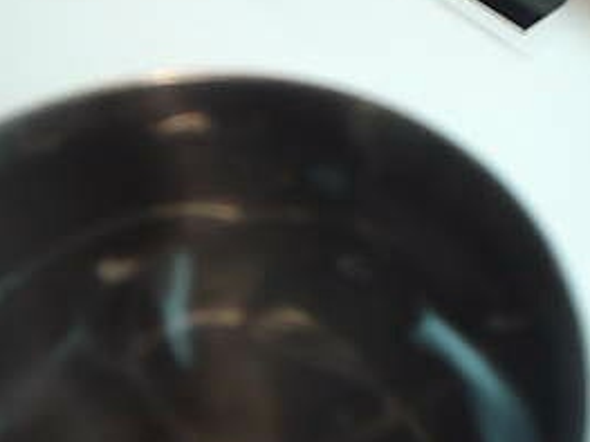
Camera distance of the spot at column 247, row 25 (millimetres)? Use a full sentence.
From the viewpoint of this photo, the spot at column 247, row 25 is 472 millimetres away.

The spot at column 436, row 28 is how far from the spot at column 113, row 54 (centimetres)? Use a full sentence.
The spot at column 113, row 54 and the spot at column 436, row 28 are 14.9 centimetres apart.

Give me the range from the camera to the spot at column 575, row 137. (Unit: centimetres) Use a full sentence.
Along the camera's viewing axis, the spot at column 575, row 137 is 43.0 centimetres out.

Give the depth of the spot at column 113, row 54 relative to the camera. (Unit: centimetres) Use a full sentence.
The distance between the lens and the spot at column 113, row 54 is 45.7 centimetres.

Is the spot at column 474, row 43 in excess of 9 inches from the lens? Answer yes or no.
yes

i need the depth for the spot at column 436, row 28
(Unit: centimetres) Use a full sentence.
The distance from the camera to the spot at column 436, row 28 is 47.4 centimetres.

